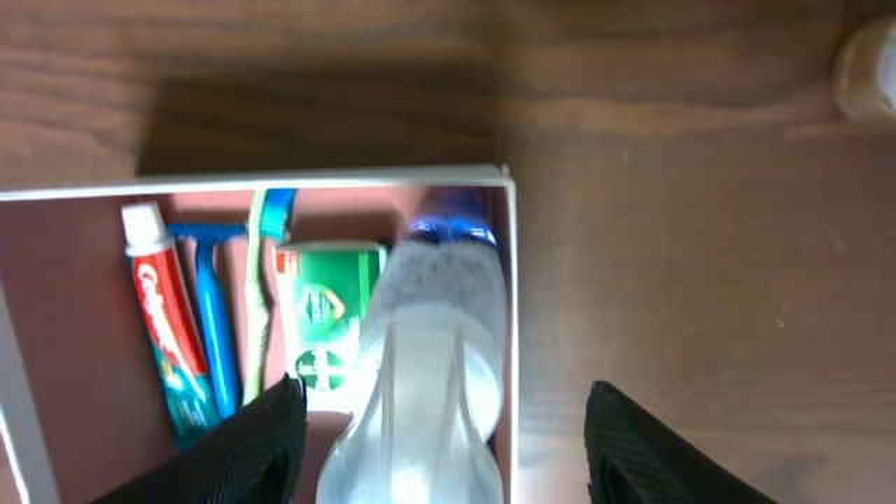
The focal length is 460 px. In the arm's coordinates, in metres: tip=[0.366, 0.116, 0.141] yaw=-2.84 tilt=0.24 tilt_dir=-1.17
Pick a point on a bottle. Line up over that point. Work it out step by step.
Bottle: at (412, 455)
Spot straight below the gripper: (442, 416)
Error right in the image ≈ -0.005 m
Error up in the image ≈ 0.001 m
Image right, in the arm's axes = (cos(yaw), sin(yaw)) = (cos(-2.84), sin(-2.84)) = (-0.955, -0.297)
Image up, in the arm's axes = (-sin(yaw), cos(yaw)) = (0.297, -0.955)
Move = error right × image right + error up × image up = -0.005 × (-0.955, -0.297) + 0.001 × (0.297, -0.955) = (0.005, 0.001) m
New position = tip + move = (0.366, 0.116) + (0.005, 0.001) = (0.371, 0.117) m
Length of the move = √(0.005² + 0.001²) = 0.005 m
Lined up to begin with (within 0.02 m)? 0.005 < 0.02, so yes
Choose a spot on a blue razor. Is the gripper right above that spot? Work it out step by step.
Blue razor: at (210, 235)
Spot straight below the gripper: (442, 416)
Error right in the image ≈ -0.124 m
Error up in the image ≈ 0.016 m
Image right, in the arm's axes = (cos(yaw), sin(yaw)) = (cos(-2.84), sin(-2.84)) = (-0.955, -0.297)
Image up, in the arm's axes = (-sin(yaw), cos(yaw)) = (0.297, -0.955)
Move = error right × image right + error up × image up = -0.124 × (-0.955, -0.297) + 0.016 × (0.297, -0.955) = (0.123, 0.022) m
New position = tip + move = (0.366, 0.116) + (0.123, 0.022) = (0.489, 0.138) m
Length of the move = √(0.123² + 0.022²) = 0.125 m
Lined up (within 0.02 m)? 0.125 ≥ 0.02, so no
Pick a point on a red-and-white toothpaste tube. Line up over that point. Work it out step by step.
Red-and-white toothpaste tube: at (157, 275)
Spot straight below the gripper: (442, 416)
Error right in the image ≈ -0.148 m
Error up in the image ≈ -0.003 m
Image right, in the arm's axes = (cos(yaw), sin(yaw)) = (cos(-2.84), sin(-2.84)) = (-0.955, -0.297)
Image up, in the arm's axes = (-sin(yaw), cos(yaw)) = (0.297, -0.955)
Move = error right × image right + error up × image up = -0.148 × (-0.955, -0.297) + (-0.003) × (0.297, -0.955) = (0.140, 0.047) m
New position = tip + move = (0.366, 0.116) + (0.140, 0.047) = (0.506, 0.163) m
Length of the move = √(0.140² + 0.047²) = 0.148 m
Lined up to begin with (within 0.02 m)? 0.148 ≥ 0.02, so no
